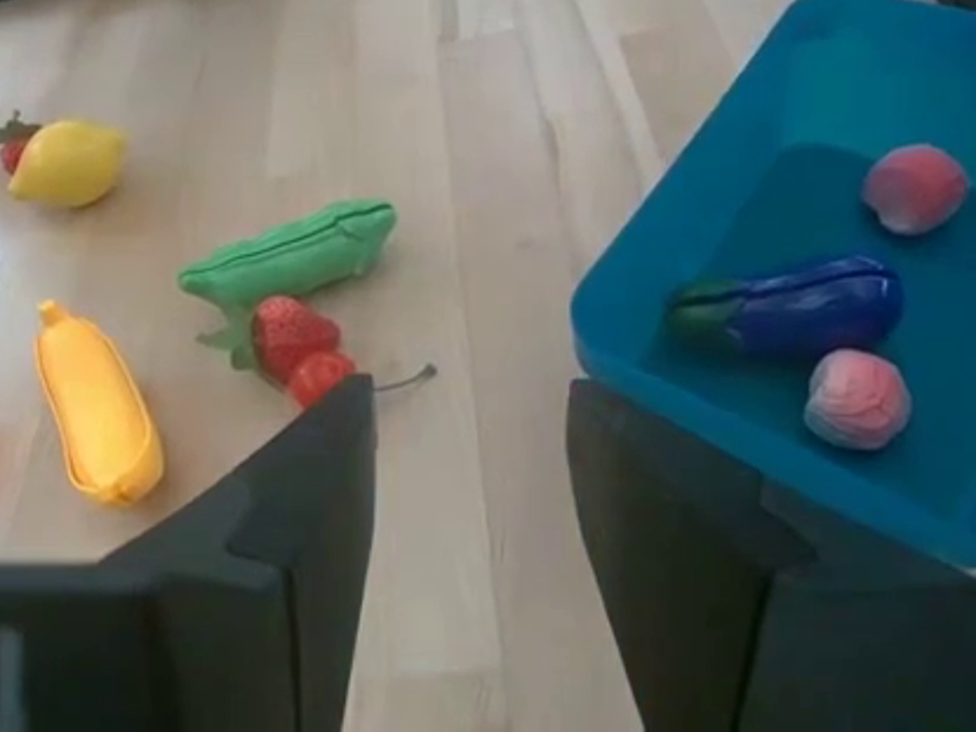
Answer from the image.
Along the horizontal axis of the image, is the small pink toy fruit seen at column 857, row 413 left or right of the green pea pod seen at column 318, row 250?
right
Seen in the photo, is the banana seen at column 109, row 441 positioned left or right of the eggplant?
left
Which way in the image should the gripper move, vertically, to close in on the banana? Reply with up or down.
down
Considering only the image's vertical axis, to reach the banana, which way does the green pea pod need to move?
down
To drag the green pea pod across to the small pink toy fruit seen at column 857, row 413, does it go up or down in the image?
down
